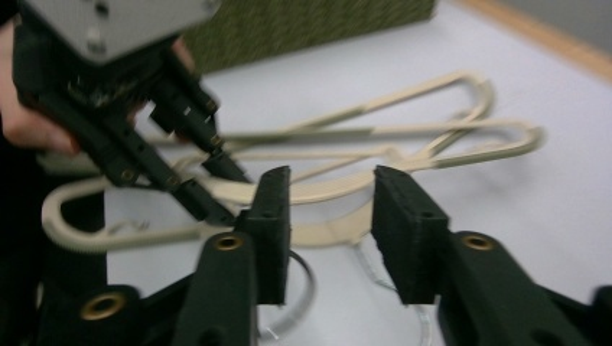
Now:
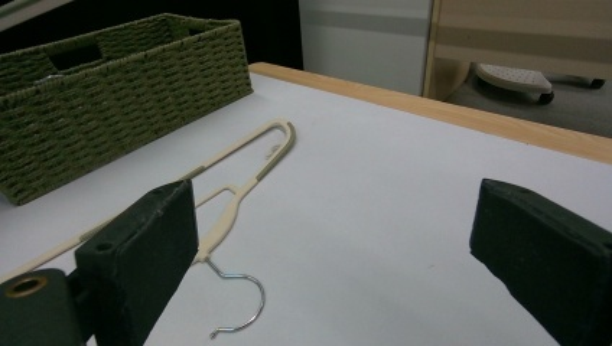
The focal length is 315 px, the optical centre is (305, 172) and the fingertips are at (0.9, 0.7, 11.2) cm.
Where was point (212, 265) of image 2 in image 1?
[362, 260]
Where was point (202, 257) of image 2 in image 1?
[355, 239]
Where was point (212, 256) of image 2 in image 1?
[363, 245]
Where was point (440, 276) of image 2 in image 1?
out of view
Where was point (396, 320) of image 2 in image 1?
out of view
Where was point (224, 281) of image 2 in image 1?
[374, 286]
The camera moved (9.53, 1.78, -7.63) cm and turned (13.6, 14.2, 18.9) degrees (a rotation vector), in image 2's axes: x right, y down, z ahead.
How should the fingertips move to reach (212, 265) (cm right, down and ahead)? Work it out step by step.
In image 1: (362, 260)
Lens distortion: small
Corrected for the turn = (362, 260) rotated by (-13.6, -14.2, -18.9) degrees = (326, 331)
Shift in x = 326 − 212 = 114 px
Pixels from centre = 326 − 305 = 21 px
Depth = (focal length × move right − pixels from centre × move ahead) ÷ shift = (315 × 9.53 − 21 × (-7.63)) ÷ 114 = (3001.95 − (-160.23)) ÷ 114 = 3162.18 ÷ 114 = 27.7 cm
Right of the camera = (x − centre x) × depth ÷ focal length = (212 − 305) × 27.7 ÷ 315 = -8.2 cm
Down from the camera = (y − centre y) × depth ÷ focal length = (265 − 172) × 27.7 ÷ 315 = 8.2 cm
Offset = (right, down, depth) − fingertips = (-8.2, 8.2, 27.7) − (0.9, 0.7, 11.2) = (-9.1, 7.5, 16.5) cm
If I closed now, would that point be between the fingertips? no
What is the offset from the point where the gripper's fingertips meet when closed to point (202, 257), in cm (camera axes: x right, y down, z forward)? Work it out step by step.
In image 1: (355, 239)
Lens distortion: small
Corrected for the turn = (355, 239) rotated by (-13.6, -14.2, -18.9) degrees = (311, 311)
Shift in x = 311 − 202 = 109 px
Pixels from centre = 311 − 305 = 6 px
Depth = (focal length × move right − pixels from centre × move ahead) ÷ shift = (315 × 9.53 − 6 × (-7.63)) ÷ 109 = (3001.95 − (-45.78)) ÷ 109 = 3047.73 ÷ 109 = 28.0 cm
Right of the camera = (x − centre x) × depth ÷ focal length = (202 − 305) × 28.0 ÷ 315 = -9.2 cm
Down from the camera = (y − centre y) × depth ÷ focal length = (257 − 172) × 28.0 ÷ 315 = 7.6 cm
Offset = (right, down, depth) − fingertips = (-9.2, 7.6, 28.0) − (0.9, 0.7, 11.2) = (-10.1, 6.9, 16.8) cm
If I closed now, would that point be between the fingertips? no
